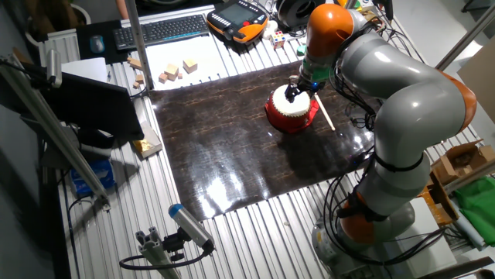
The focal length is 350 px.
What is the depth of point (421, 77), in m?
0.779
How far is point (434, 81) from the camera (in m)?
0.740
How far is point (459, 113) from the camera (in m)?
0.702
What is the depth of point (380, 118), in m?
0.739
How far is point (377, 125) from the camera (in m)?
0.752
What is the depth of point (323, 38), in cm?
96.8
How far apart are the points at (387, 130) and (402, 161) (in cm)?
9.0
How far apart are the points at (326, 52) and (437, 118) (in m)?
0.414
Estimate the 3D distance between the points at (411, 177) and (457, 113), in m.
0.177
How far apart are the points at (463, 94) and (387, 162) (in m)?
0.205
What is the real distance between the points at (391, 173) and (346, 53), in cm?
31.6
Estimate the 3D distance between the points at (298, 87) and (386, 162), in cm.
51.4
